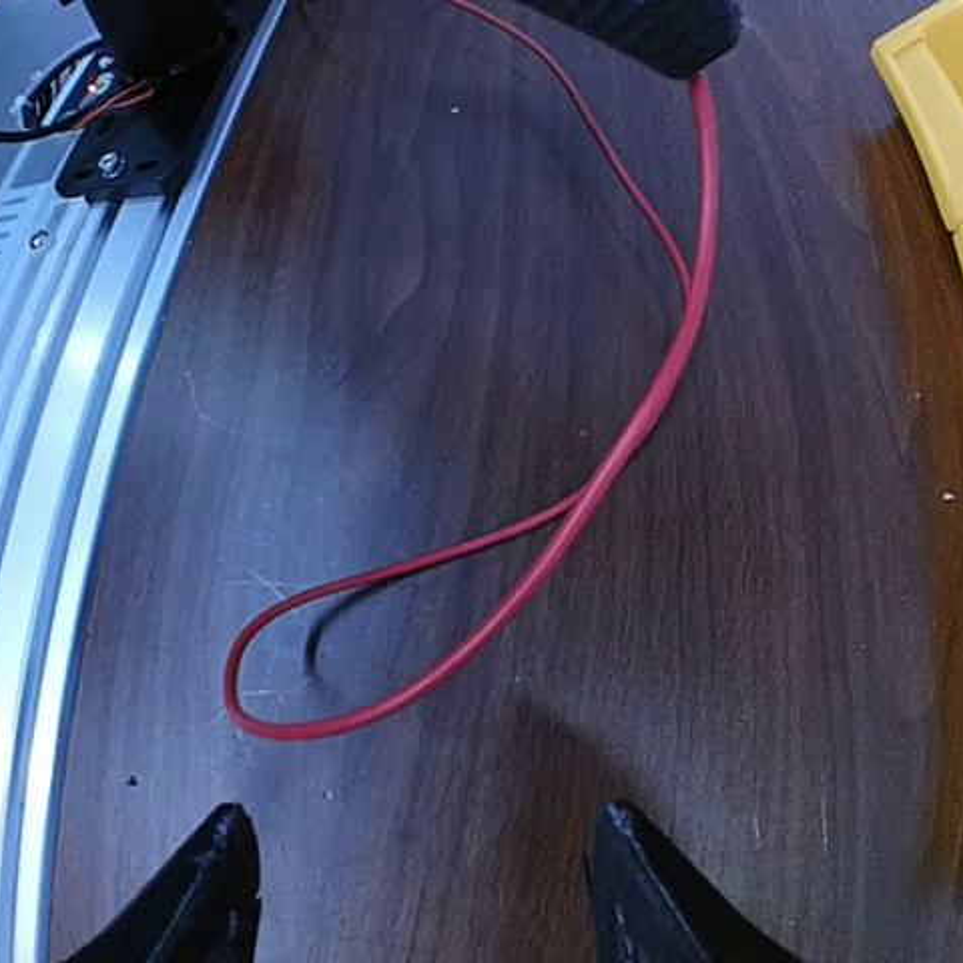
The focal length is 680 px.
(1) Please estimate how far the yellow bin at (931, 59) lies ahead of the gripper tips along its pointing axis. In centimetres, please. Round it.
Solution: 20 centimetres
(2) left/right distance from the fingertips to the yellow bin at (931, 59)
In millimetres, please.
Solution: Right 228 millimetres
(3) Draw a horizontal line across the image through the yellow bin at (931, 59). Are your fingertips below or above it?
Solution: Below
